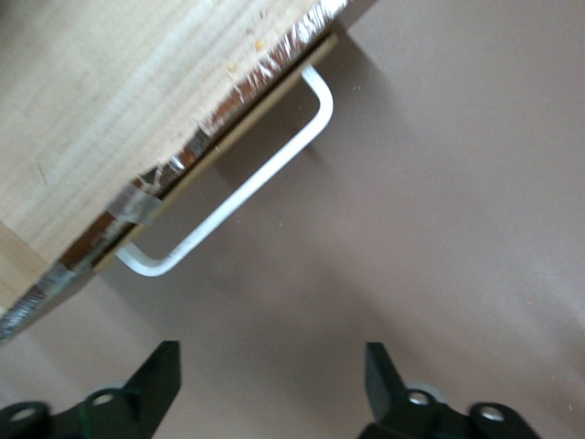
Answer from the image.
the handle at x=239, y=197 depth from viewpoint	0.214 m
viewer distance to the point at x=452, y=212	0.347 m
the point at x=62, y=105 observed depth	0.236 m
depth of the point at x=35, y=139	0.243 m
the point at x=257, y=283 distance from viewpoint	0.381 m
